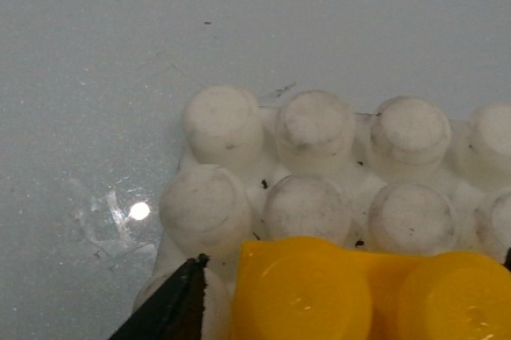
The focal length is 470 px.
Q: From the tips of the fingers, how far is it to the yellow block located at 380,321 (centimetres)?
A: The gap is 1.7 centimetres.
